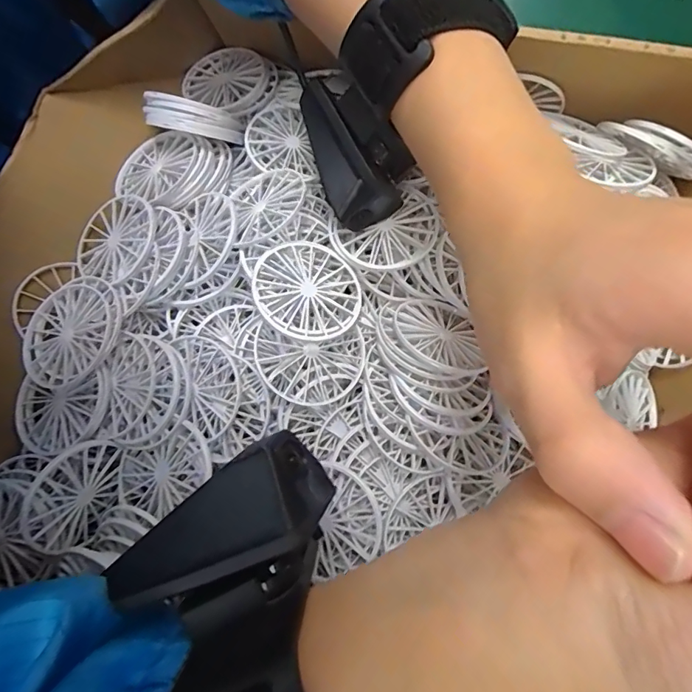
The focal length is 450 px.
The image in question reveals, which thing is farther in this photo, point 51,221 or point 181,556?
point 51,221

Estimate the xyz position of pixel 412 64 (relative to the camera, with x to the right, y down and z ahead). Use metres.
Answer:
(0.024, -0.100, 0.159)

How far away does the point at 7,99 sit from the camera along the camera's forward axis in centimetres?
27.4

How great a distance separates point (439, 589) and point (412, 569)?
10 millimetres

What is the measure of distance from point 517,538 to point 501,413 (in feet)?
0.381

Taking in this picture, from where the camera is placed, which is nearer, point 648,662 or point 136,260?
point 648,662

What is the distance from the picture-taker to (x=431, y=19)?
0.158 meters

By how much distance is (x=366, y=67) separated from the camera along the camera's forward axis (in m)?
0.170

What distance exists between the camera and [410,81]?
0.529 ft

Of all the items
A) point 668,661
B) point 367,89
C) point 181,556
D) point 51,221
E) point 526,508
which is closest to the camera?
point 668,661

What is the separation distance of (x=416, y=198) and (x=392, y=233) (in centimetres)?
2.4

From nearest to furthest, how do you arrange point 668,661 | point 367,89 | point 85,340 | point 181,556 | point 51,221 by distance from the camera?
1. point 668,661
2. point 181,556
3. point 367,89
4. point 85,340
5. point 51,221

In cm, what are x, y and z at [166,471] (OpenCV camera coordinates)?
(-8.1, 5.7, 20.3)

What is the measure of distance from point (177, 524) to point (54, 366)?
0.132 metres

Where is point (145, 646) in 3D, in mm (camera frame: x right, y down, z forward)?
(-56, 85, 126)

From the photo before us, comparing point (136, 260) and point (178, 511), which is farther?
point (136, 260)

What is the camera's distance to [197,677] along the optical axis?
11.2cm

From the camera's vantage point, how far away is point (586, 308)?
101 mm

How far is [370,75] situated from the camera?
17.0cm

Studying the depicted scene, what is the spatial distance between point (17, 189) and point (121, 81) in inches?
3.30

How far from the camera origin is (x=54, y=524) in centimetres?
19.5

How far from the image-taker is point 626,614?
0.267 feet

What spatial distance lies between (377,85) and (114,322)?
0.507ft
